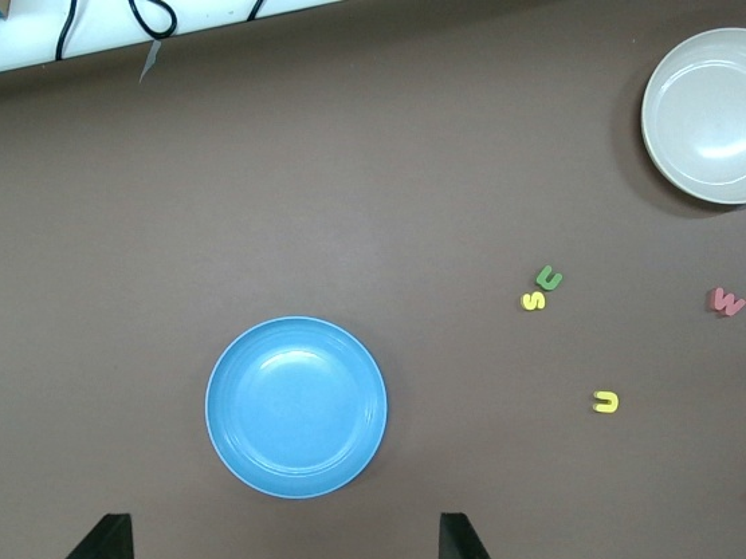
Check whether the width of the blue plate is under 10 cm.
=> no
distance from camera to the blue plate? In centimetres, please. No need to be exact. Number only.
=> 58
